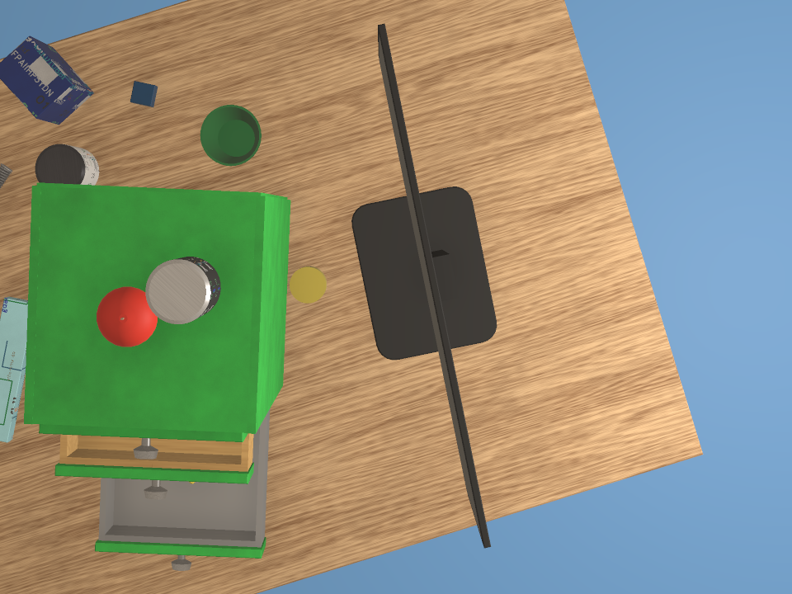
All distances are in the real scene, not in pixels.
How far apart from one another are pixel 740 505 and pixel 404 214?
46.18 inches

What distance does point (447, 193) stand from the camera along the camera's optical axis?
7.916ft

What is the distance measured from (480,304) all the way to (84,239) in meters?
0.703

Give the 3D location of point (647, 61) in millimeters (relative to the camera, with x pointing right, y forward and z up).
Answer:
(463, 3226, 434)

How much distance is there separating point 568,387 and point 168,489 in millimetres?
572

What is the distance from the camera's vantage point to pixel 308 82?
2414 mm

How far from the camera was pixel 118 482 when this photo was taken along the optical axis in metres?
2.425

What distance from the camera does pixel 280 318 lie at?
7.488 ft

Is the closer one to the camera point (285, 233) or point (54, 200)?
point (54, 200)

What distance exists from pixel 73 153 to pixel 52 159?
28 millimetres

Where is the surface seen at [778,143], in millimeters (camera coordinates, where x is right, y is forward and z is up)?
(706, 3235, 284)

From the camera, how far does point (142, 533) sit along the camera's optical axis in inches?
93.58

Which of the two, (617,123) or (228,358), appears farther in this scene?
(617,123)

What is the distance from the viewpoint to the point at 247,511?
2.429 metres

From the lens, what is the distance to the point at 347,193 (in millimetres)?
2422

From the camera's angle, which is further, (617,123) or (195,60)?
(617,123)

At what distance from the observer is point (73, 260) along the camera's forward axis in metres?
1.888
